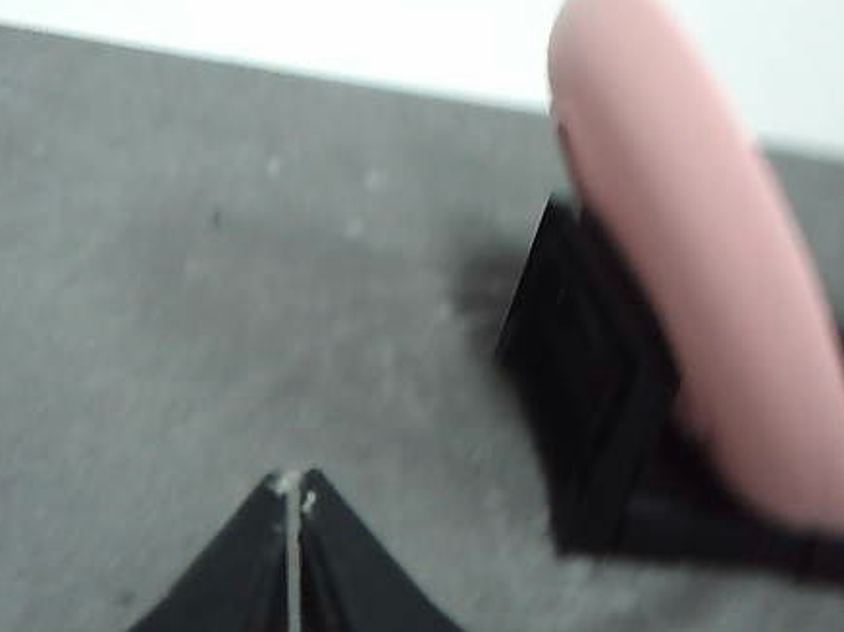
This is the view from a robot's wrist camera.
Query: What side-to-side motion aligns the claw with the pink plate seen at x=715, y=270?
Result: Right: 105 mm.
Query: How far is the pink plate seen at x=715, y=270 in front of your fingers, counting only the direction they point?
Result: About 104 mm.
